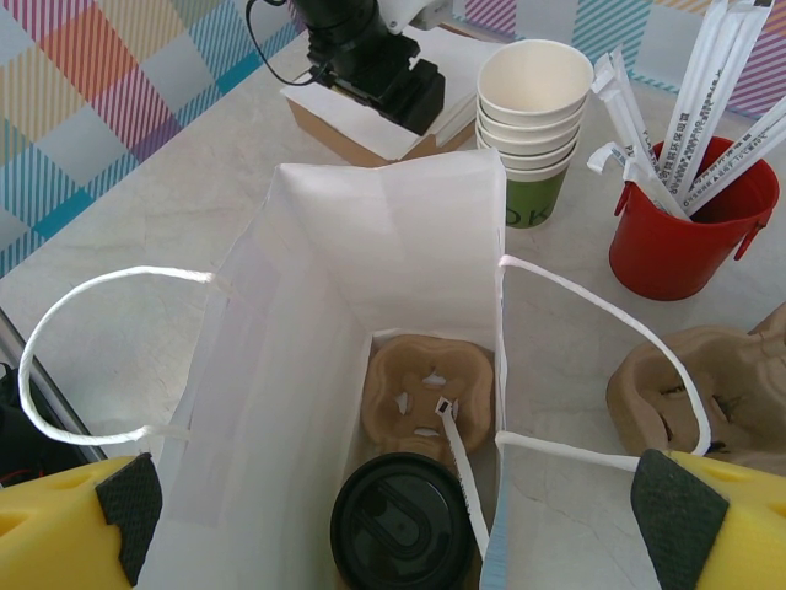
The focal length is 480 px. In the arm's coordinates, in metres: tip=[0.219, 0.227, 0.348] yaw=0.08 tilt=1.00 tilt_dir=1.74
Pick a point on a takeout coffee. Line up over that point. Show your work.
Takeout coffee: at (404, 527)
Where the gripper would land: (448, 547)
Error right in the image ≈ -0.024 m
Error up in the image ≈ 0.011 m
Image right, in the arm's axes = (cos(yaw), sin(yaw)) = (cos(0.08), sin(0.08)) = (0.997, 0.080)
Image up, in the arm's axes = (-sin(yaw), cos(yaw)) = (-0.080, 0.997)
Move = error right · image right + error up · image up = -0.024 · (0.997, 0.080) + 0.011 · (-0.080, 0.997) = (-0.025, 0.009) m
New position = tip + move = (0.219, 0.227) + (-0.025, 0.009) = (0.194, 0.236) m
Distance to move = √((-0.025)² + 0.009²) = 0.027 m
Lined up to begin with (within 0.02 m)? 0.027 ≥ 0.02, so no
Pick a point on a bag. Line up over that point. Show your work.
Bag: at (370, 221)
Where the gripper would land: (448, 547)
Error right in the image ≈ -0.028 m
Error up in the image ≈ 0.156 m
Image right, in the arm's axes = (cos(yaw), sin(yaw)) = (cos(0.08), sin(0.08)) = (0.997, 0.080)
Image up, in the arm's axes = (-sin(yaw), cos(yaw)) = (-0.080, 0.997)
Move = error right · image right + error up · image up = -0.028 · (0.997, 0.080) + 0.156 · (-0.080, 0.997) = (-0.040, 0.153) m
New position = tip + move = (0.219, 0.227) + (-0.040, 0.153) = (0.179, 0.380) m
Distance to move = √((-0.040)² + 0.153²) = 0.158 m
Lined up to begin with (within 0.02 m)? 0.158 ≥ 0.02, so no
